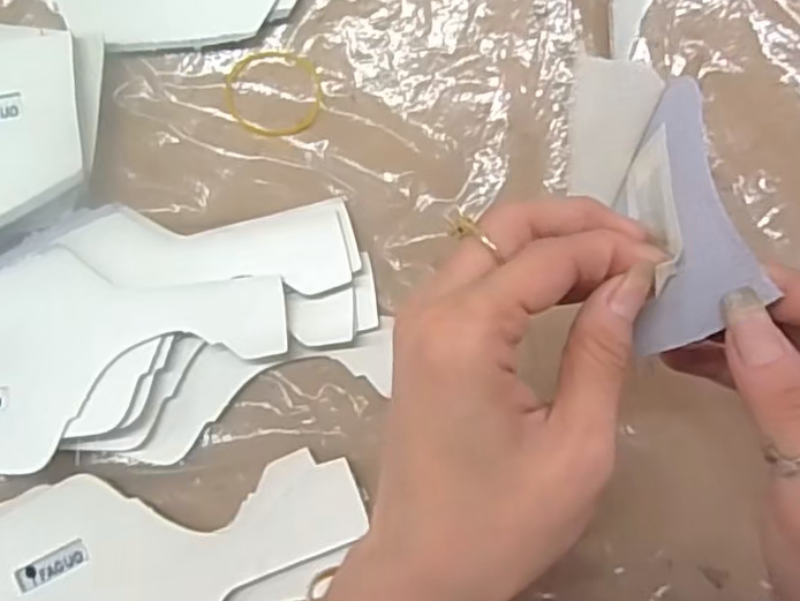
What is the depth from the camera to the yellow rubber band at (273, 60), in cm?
35.8
